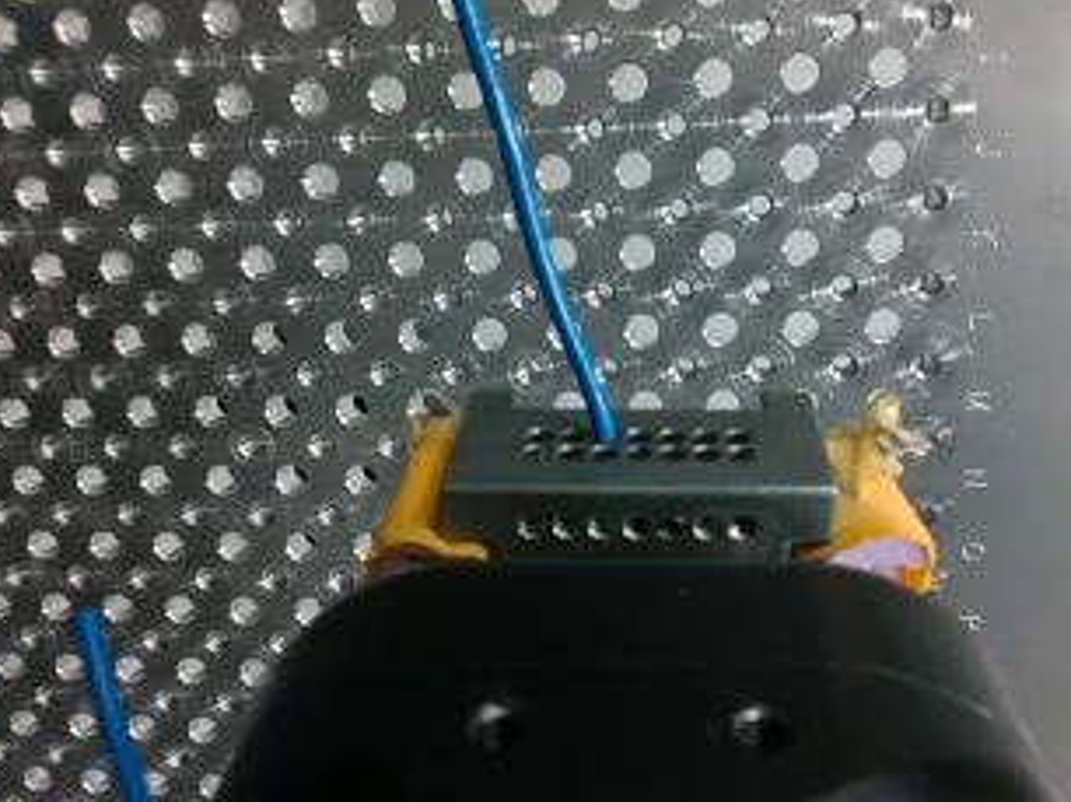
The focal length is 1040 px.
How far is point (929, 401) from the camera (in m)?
0.26
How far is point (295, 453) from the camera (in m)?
0.29
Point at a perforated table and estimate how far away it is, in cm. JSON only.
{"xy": [159, 225], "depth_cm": 27.8}
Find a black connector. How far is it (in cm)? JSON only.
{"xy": [628, 464], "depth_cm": 12.5}
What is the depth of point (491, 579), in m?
0.09
